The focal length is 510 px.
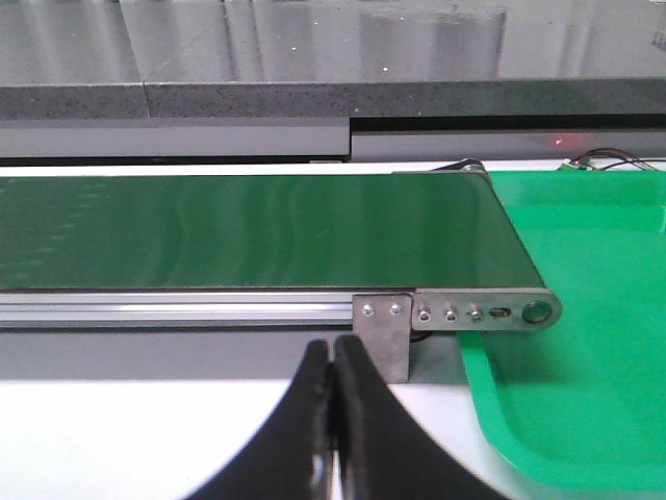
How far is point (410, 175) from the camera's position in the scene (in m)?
0.406

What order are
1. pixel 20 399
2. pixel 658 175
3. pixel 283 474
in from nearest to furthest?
pixel 283 474 → pixel 20 399 → pixel 658 175

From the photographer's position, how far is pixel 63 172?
57.9 centimetres

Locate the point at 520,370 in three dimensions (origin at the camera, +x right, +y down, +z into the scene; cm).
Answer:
(11.8, 8.2, 31.9)

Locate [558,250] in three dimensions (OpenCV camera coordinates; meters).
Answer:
(0.191, 0.011, 0.431)

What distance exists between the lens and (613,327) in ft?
1.151

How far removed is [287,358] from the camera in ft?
1.103

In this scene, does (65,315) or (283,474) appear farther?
(65,315)

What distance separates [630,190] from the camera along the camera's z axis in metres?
0.483

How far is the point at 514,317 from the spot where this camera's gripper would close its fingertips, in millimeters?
195

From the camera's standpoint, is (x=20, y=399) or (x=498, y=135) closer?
(x=20, y=399)

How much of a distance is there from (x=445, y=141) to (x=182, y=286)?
15.46 inches

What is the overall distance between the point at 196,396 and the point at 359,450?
261mm

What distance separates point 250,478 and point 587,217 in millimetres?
481

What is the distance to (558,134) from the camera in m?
0.580

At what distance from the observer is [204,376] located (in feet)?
1.062

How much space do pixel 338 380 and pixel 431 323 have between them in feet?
0.664

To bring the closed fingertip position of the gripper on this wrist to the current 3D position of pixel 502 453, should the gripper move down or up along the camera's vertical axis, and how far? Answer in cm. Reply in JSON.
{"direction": "down", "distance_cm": 6.8}

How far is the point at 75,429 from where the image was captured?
0.292 meters

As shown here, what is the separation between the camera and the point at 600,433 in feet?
0.919

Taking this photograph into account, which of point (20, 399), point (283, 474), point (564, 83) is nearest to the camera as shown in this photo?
point (283, 474)

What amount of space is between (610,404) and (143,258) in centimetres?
28.7

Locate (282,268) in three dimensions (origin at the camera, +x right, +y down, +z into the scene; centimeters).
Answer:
(-2.8, 1.8, 30.3)

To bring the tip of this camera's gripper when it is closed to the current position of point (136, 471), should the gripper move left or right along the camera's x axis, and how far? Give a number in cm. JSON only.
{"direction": "left", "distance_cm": 10.3}

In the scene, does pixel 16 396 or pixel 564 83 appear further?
pixel 564 83

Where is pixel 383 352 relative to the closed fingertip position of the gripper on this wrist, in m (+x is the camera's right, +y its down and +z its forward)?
(0.029, 0.036, 0.186)

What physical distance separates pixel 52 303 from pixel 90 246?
0.157ft
